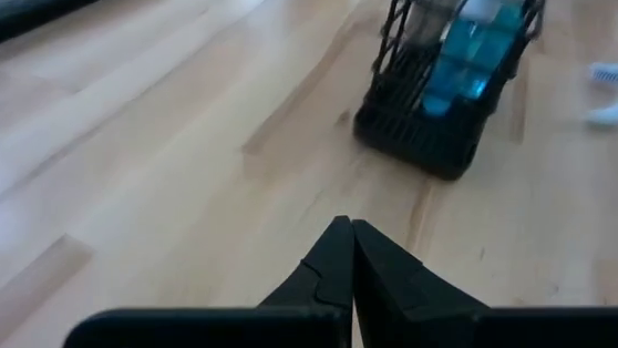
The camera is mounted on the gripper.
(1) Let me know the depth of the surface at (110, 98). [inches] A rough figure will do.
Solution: 10 inches
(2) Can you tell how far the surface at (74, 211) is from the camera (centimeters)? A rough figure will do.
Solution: 19 centimeters
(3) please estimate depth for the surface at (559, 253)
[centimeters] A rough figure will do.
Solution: 19 centimeters
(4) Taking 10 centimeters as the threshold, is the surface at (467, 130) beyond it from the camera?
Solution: yes
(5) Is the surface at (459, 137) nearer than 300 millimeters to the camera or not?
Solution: yes
